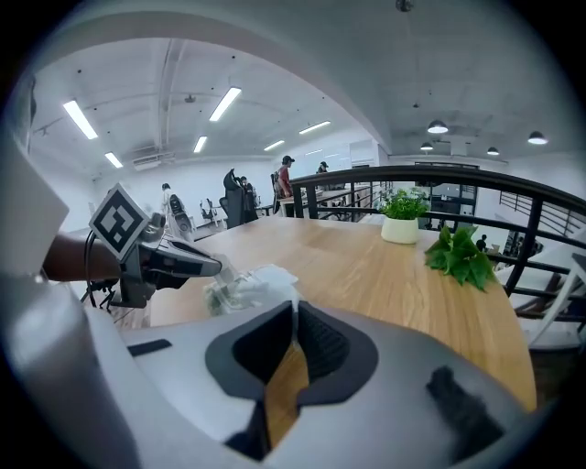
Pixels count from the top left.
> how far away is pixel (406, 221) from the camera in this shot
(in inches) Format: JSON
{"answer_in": 14.4}
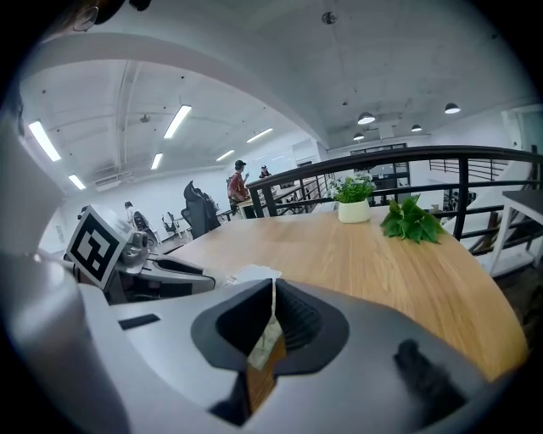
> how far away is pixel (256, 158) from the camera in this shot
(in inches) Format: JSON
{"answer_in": 206.5}
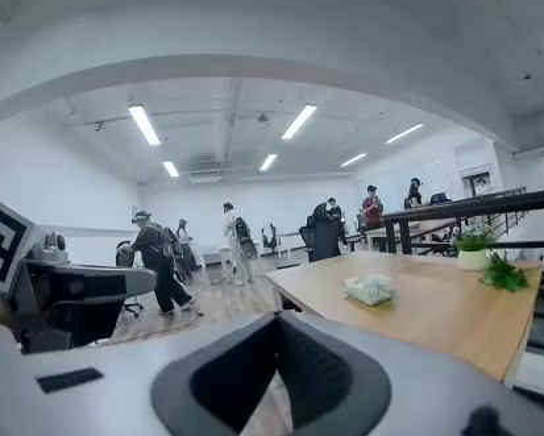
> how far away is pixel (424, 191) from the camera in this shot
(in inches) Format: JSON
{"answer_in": 174.3}
